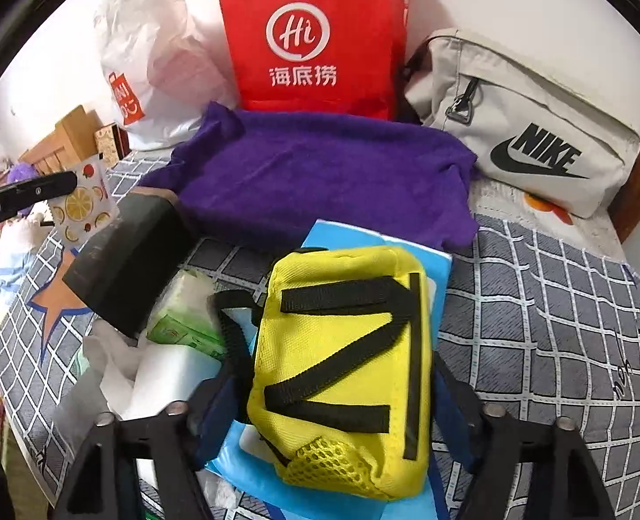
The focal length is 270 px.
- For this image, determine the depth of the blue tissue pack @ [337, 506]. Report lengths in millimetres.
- 76 mm
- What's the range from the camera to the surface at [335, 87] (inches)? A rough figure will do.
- 12 in
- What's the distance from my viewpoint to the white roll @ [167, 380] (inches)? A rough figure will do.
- 4 in
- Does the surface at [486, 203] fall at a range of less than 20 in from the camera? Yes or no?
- yes
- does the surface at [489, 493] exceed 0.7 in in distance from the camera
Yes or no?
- yes
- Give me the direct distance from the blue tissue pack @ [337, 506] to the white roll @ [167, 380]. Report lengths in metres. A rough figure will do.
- 0.10 m
